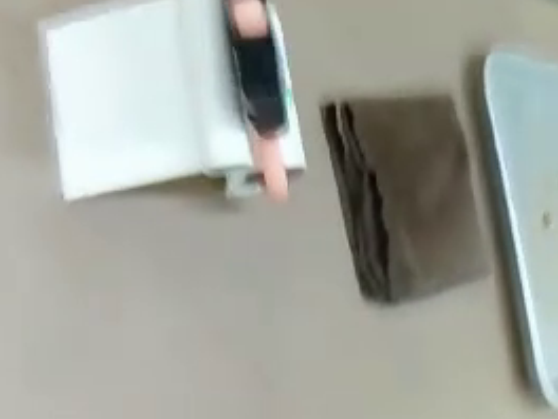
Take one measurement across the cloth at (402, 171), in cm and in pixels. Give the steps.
Real size: about 16.3 cm
Edges: (387, 100), (429, 295)
Size in the image = sqrt((429 - 387)^2 + (295 - 100)^2) = 199 px
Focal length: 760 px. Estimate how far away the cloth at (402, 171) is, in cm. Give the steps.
Distance = focal length * real size / size in the image = 760 * 16.3 / 199 = 62.3 cm
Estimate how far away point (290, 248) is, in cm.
53.1
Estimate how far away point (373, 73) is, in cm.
62.3
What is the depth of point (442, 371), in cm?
63.6
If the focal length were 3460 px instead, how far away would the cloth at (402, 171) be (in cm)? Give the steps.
Distance = focal length * real size / size in the image = 3460 * 16.3 / 199 = 283.4 cm
